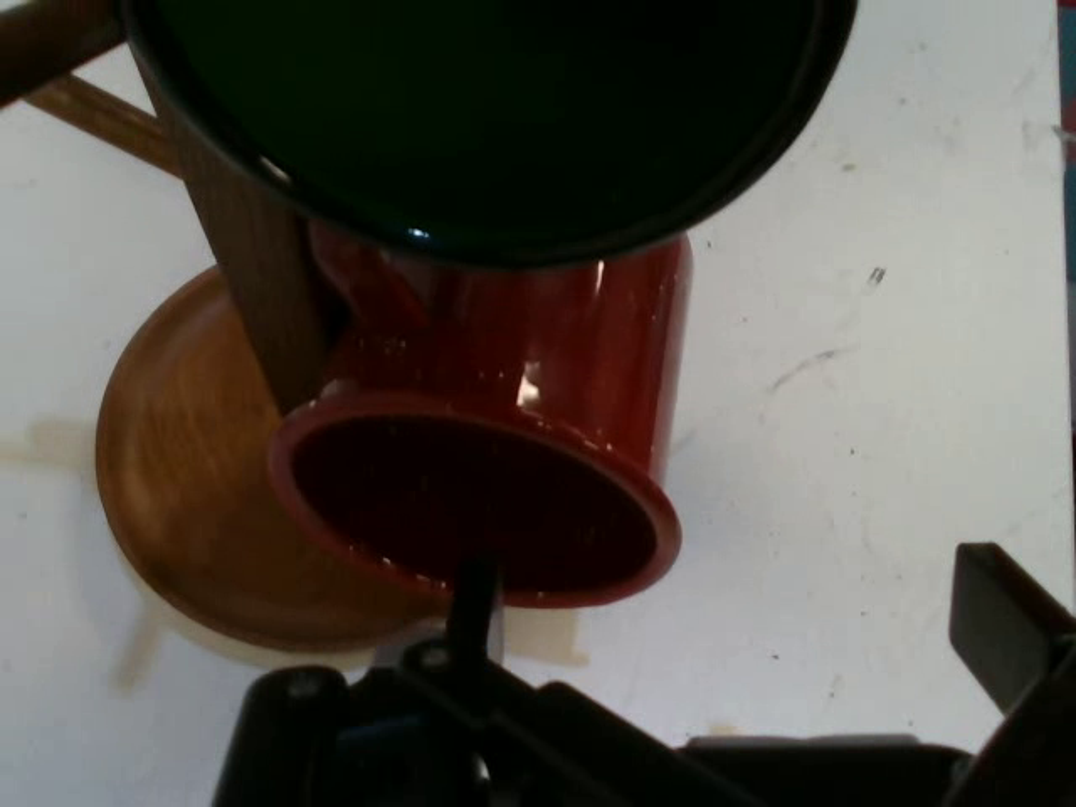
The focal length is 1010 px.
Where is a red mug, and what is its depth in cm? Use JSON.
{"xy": [491, 419], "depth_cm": 20.6}
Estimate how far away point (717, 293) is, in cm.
37.6
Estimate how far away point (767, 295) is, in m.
0.376
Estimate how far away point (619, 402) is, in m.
0.222
